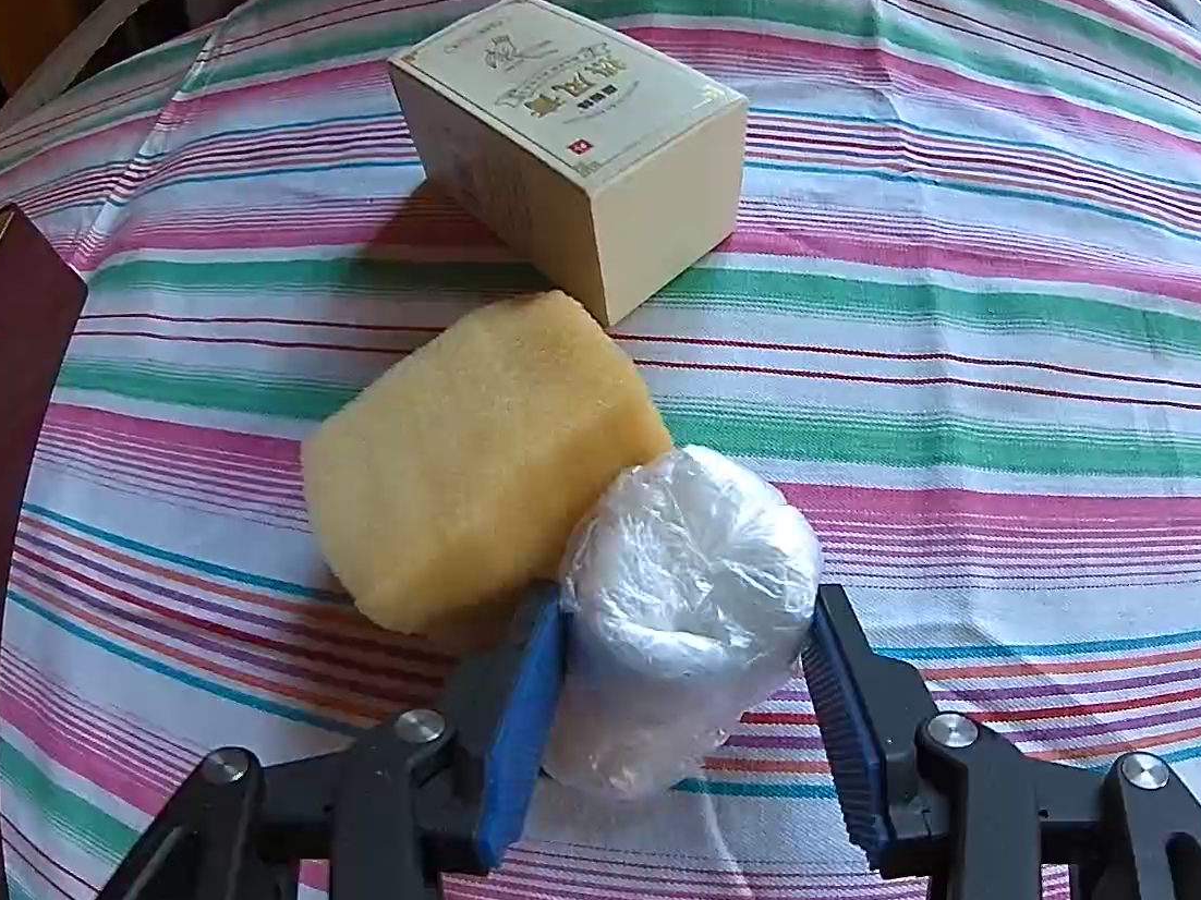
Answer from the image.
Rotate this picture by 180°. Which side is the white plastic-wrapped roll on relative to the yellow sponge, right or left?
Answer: left
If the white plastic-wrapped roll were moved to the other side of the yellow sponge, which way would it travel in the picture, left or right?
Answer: left
